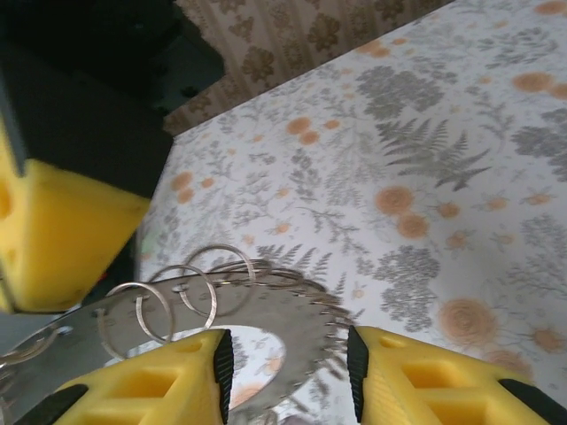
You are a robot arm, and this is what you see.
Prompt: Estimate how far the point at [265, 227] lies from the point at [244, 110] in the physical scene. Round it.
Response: 29cm

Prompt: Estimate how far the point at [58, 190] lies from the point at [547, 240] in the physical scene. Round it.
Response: 36cm

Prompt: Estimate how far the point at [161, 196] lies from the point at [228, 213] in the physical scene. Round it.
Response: 14cm

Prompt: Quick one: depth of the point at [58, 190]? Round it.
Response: 8cm

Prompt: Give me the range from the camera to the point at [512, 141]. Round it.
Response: 38cm

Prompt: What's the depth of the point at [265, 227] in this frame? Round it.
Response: 42cm

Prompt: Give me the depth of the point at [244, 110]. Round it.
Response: 62cm

